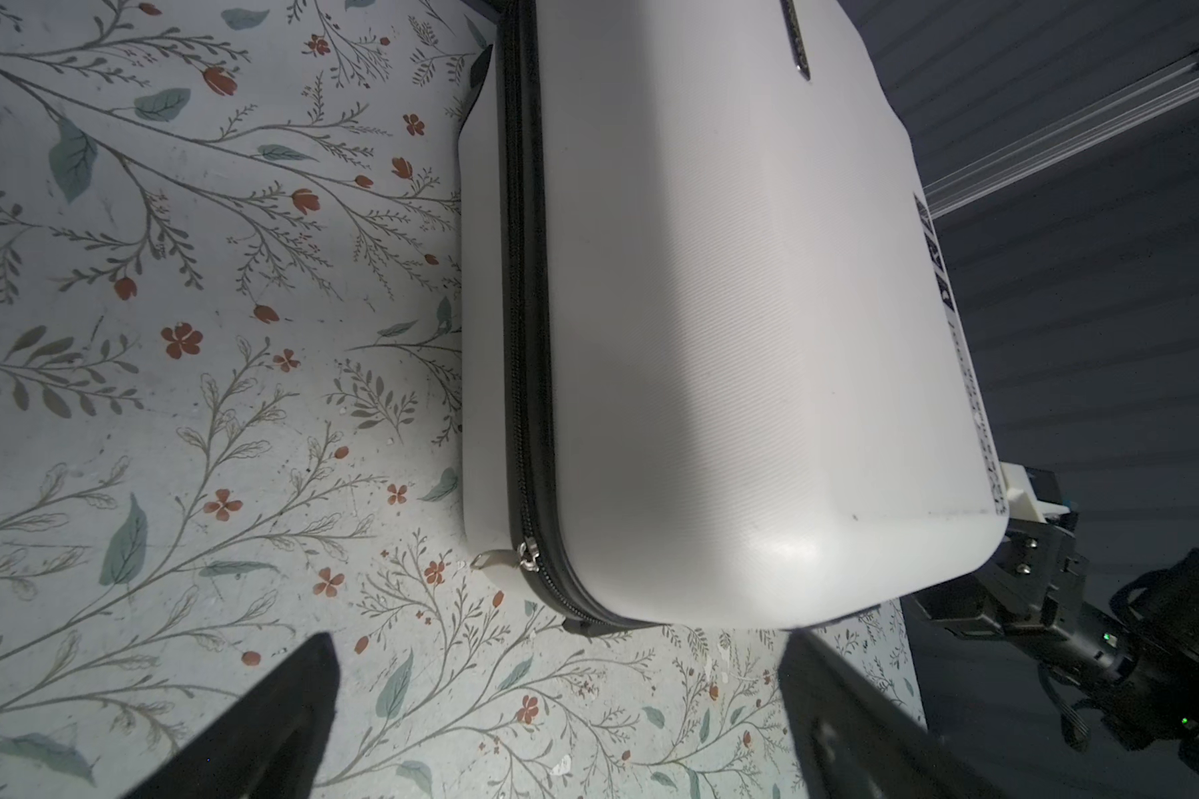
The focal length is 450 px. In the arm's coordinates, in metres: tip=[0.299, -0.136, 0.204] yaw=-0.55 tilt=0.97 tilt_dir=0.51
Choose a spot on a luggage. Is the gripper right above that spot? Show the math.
Luggage: pixel (729, 446)
Going straight down, the gripper lands at: (346, 606)
Error right in the picture ≈ 0.049 m
Error up in the picture ≈ 0.046 m
Picture right, in the arm's axes = (cos(yaw), sin(yaw)) = (cos(-0.55), sin(-0.55)) = (0.853, -0.523)
Picture up, in the arm's axes = (-sin(yaw), cos(yaw)) = (0.523, 0.853)
Move = error right × picture right + error up × picture up = 0.049 × (0.853, -0.523) + 0.046 × (0.523, 0.853) = (0.066, 0.014) m
Target = tip + move = (0.299, -0.136) + (0.066, 0.014) = (0.365, -0.122) m
Distance to move = √(0.066² + 0.014²) = 0.067 m
Lined up (within 0.02 m)? 0.067 ≥ 0.02, so no
